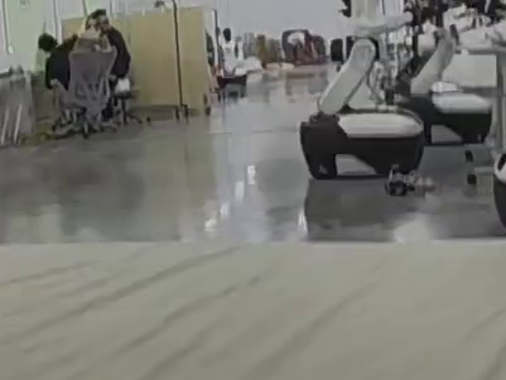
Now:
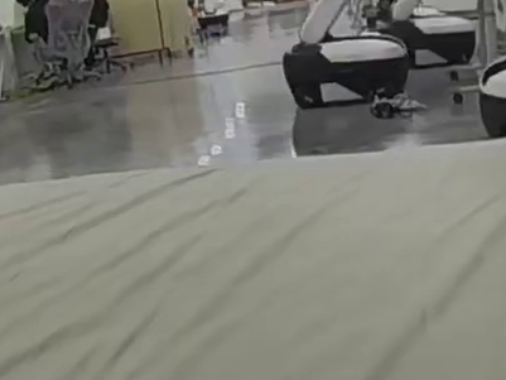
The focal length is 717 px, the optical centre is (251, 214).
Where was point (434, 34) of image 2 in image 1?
[451, 112]
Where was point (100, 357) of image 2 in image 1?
out of view
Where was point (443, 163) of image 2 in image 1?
[461, 259]
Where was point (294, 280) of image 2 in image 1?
out of view
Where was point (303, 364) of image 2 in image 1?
out of view
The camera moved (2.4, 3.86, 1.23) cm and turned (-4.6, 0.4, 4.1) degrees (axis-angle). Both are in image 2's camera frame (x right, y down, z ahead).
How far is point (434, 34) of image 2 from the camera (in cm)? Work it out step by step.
Match in image 1: (451, 112)
Lens distortion: too large to triangulate
Estimated depth ≈ 486.5 cm
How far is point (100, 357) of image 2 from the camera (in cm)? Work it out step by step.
Match in image 1: out of view, so can't triangulate
Estimated depth ≈ 58.7 cm
